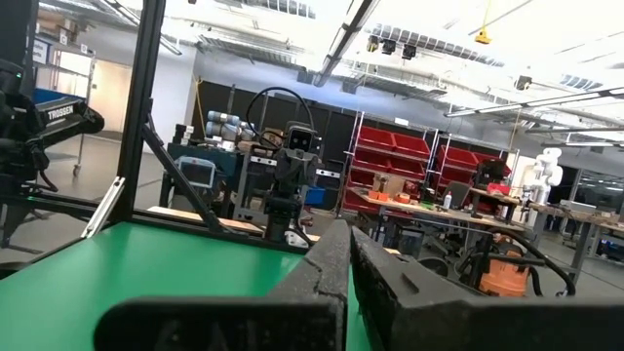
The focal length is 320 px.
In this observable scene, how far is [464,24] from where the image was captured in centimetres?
344.3

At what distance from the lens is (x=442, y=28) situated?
139.74 inches

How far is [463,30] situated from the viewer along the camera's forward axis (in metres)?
3.545

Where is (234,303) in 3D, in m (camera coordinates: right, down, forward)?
(-0.009, 0.014, 0.036)

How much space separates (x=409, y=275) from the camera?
67 mm

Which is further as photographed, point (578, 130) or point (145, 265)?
point (578, 130)

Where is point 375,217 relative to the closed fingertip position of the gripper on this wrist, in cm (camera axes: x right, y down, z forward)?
(64.4, 40.9, 318.9)

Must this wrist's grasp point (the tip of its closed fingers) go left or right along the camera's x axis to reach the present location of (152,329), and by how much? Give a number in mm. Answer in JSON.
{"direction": "left", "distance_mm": 29}

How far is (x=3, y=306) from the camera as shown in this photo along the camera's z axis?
1.178 feet

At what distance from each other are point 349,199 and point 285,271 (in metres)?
3.252

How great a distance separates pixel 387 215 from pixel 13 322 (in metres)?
2.933

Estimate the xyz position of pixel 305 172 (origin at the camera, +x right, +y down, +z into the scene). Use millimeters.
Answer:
(-14, -9, 591)

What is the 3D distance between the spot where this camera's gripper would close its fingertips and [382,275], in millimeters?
41

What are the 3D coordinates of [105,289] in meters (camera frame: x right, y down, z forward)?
(-0.290, 0.157, 0.436)

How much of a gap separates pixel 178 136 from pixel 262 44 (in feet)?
7.607

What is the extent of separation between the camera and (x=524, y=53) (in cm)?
371.6

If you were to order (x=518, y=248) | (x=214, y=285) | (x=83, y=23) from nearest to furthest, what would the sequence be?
(x=214, y=285) → (x=518, y=248) → (x=83, y=23)

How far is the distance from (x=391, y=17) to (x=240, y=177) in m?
2.440

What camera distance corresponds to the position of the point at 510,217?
3551 millimetres

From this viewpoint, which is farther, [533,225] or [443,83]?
[443,83]

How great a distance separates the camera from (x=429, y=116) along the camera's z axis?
190.63 inches

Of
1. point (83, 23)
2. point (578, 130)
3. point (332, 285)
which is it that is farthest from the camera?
point (578, 130)

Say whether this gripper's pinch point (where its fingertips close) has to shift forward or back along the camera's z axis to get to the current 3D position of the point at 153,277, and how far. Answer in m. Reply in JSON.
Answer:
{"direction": "forward", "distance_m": 0.382}

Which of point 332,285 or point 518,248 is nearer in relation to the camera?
point 332,285

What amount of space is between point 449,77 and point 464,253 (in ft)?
8.131

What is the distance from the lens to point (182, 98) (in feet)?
14.585

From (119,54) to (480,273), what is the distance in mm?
4747
